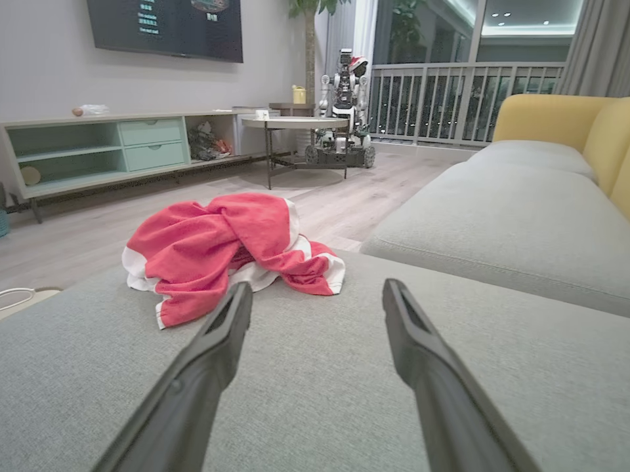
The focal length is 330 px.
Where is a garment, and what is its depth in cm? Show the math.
Position in the image: (220, 244)
Edge pixels: (127, 274), (307, 238)
Apparent span = √((307 - 127)² + (274 - 238)²) = 184 px
Actual span ≈ 23.8 cm
Depth = focal length · actual span / apparent span = 330 · 23.8 / 184 = 42.7 cm
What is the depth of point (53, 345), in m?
0.323
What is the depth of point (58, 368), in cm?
29.7
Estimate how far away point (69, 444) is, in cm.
23.2
